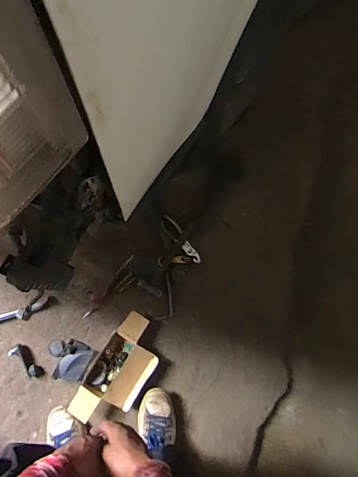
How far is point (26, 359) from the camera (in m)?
0.940
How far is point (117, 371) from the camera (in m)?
0.899
